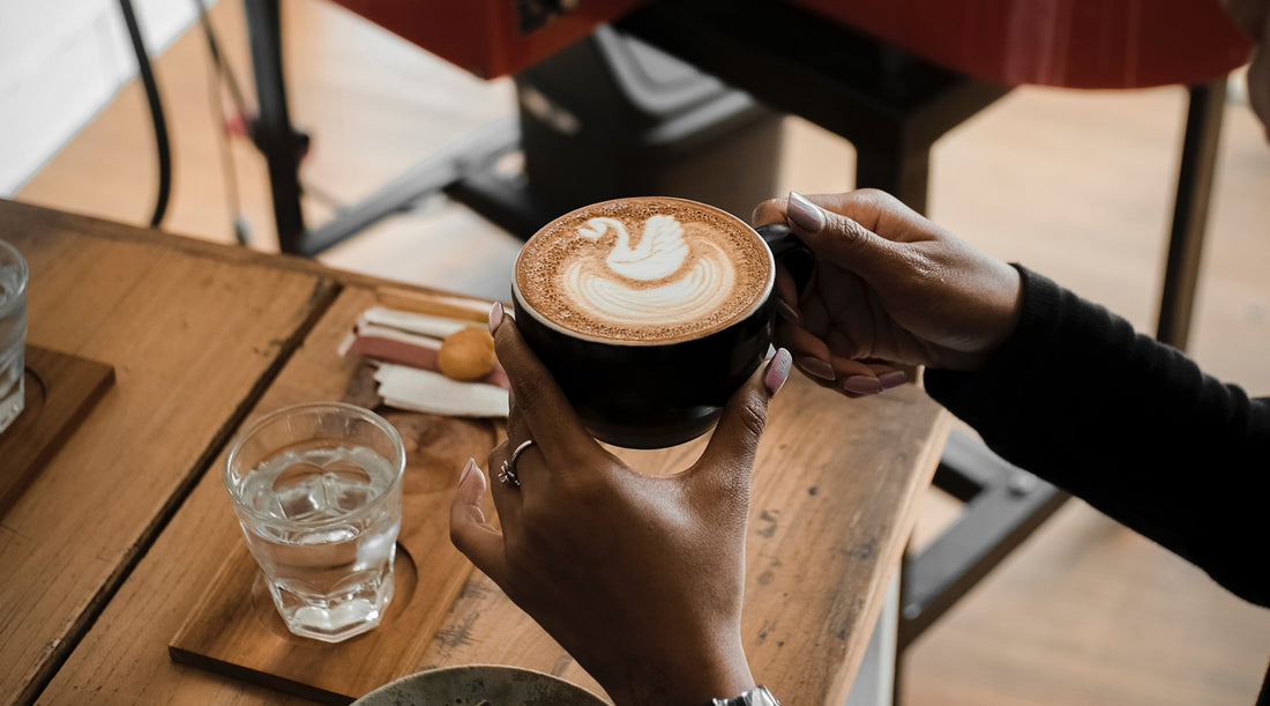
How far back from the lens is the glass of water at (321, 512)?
Close to 76.8 centimetres.
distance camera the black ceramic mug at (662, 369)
It's about 67.1 centimetres away.
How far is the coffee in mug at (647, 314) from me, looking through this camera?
69.1 centimetres, roughly.
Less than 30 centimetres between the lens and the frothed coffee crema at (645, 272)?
No.
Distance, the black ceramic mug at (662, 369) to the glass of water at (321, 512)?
It comes to 18.1 centimetres.
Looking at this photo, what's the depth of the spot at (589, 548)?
The camera is 66.8 centimetres from the spot at (589, 548).
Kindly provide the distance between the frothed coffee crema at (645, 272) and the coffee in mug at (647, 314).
Approximately 2.9 centimetres.
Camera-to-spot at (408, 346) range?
85.0 centimetres, roughly.
